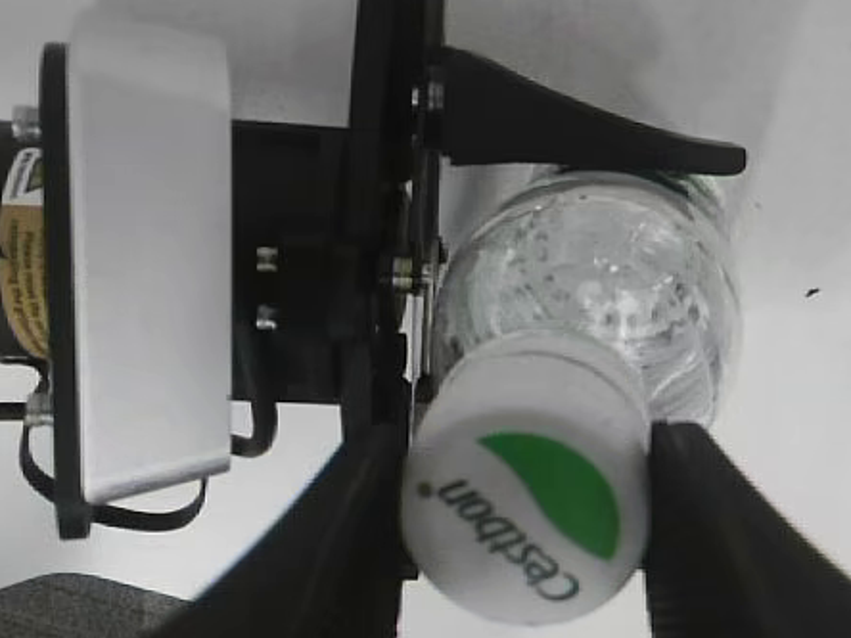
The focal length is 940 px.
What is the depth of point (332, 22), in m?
0.276
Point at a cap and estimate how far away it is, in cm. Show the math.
Position in the image: (526, 468)
Opposite edges: (522, 623), (527, 334)
Apparent size = √((527 − 522)² + (623 − 334)²) = 289 px
Actual size ≈ 3.6 cm
Depth = focal length × actual size / apparent size = 940 × 3.6 / 289 = 11.7 cm
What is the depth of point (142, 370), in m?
0.142
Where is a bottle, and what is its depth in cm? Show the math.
Position in the image: (585, 313)
Opposite edges: (436, 368), (709, 419)
Apparent size = √((709 − 436)² + (419 − 368)²) = 278 px
Actual size ≈ 5.2 cm
Depth = focal length × actual size / apparent size = 940 × 5.2 / 278 = 17.6 cm
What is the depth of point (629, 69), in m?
0.267
